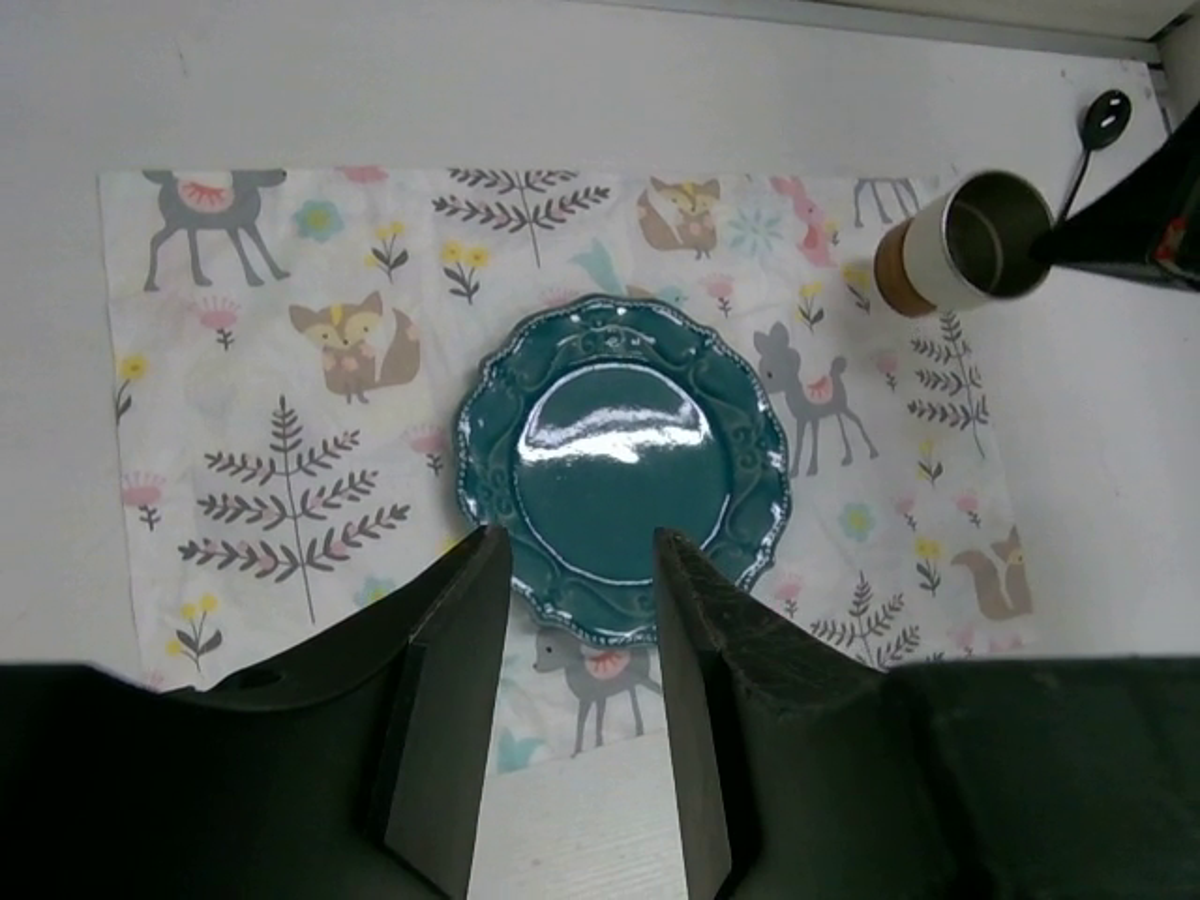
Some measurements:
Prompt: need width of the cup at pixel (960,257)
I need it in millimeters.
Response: Just about 70 mm.

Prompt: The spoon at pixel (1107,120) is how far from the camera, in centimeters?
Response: Roughly 63.0 cm from the viewpoint.

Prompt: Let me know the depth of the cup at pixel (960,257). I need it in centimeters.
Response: 45.3 cm from the camera.

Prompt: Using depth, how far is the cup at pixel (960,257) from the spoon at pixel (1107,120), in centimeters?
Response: Close to 32.5 cm.

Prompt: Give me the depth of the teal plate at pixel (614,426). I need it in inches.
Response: It's 17.2 in away.

